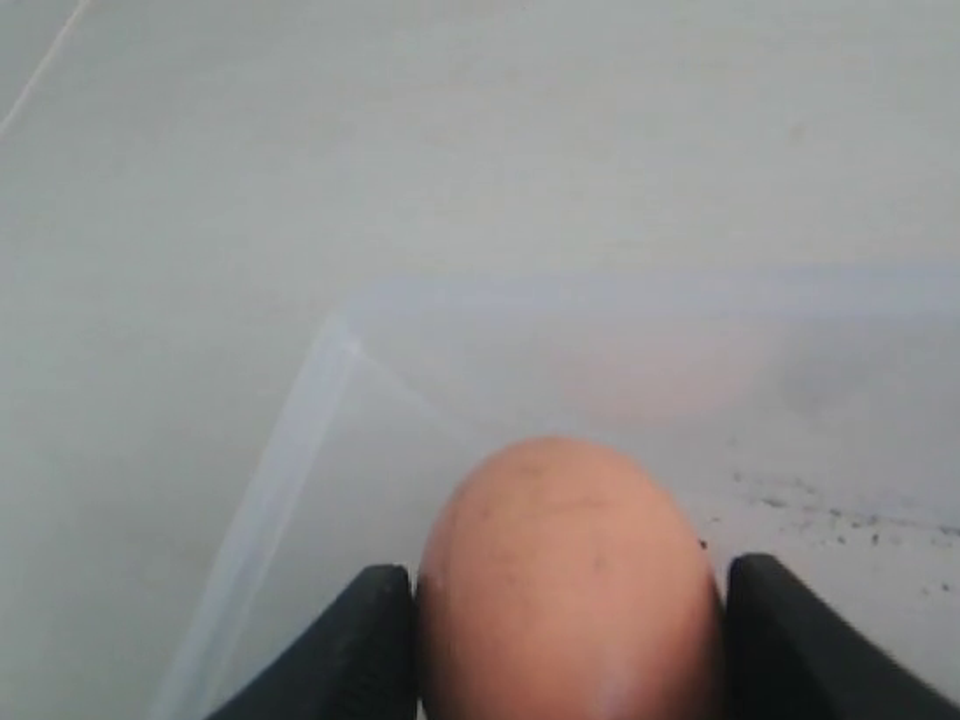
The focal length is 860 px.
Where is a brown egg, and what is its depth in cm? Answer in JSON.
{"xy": [573, 666], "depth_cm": 9.5}
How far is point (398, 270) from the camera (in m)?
0.223
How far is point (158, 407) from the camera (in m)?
0.254
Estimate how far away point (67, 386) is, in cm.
28.9
